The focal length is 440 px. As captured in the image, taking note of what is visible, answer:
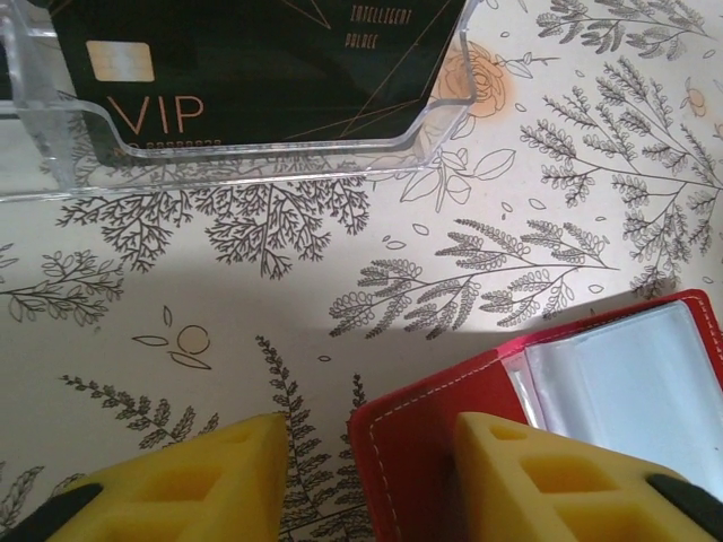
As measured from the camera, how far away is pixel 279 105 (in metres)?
0.11

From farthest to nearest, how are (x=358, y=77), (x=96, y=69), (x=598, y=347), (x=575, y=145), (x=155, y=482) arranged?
1. (x=575, y=145)
2. (x=598, y=347)
3. (x=358, y=77)
4. (x=96, y=69)
5. (x=155, y=482)

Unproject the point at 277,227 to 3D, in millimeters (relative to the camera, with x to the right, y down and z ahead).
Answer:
(-24, -12, 121)

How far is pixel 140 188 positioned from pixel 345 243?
2.16 inches

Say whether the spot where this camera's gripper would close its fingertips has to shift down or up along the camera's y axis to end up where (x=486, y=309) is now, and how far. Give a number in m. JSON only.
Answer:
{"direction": "up", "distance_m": 0.022}

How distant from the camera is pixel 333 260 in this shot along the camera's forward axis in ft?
0.41

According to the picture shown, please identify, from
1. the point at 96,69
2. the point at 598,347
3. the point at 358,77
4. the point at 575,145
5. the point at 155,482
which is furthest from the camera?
the point at 575,145

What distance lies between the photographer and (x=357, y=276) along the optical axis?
12.6cm

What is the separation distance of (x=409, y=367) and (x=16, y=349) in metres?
0.10

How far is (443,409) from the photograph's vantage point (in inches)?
4.12

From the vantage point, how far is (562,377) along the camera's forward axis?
12.8cm

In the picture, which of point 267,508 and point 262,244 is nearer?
point 267,508

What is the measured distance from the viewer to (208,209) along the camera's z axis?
0.12 m

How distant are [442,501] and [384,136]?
9.7 centimetres

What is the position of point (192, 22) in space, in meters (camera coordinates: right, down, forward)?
(-0.034, -0.050, 0.086)

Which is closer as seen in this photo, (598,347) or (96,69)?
(96,69)

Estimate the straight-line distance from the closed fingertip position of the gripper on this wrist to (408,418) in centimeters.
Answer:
1.0

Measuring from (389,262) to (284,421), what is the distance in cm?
5.3

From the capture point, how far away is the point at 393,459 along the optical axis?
95 millimetres

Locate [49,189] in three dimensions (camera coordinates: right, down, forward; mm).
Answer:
(-75, -20, 104)

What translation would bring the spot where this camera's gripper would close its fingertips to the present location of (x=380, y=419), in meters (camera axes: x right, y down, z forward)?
(0.001, -0.002, 0.003)

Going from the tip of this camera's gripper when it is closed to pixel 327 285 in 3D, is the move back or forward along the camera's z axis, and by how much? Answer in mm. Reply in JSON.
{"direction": "forward", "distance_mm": 29}

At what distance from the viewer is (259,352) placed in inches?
4.45

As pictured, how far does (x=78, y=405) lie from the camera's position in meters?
0.10

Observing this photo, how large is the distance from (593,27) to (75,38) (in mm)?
191

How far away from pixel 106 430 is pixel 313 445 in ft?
0.16
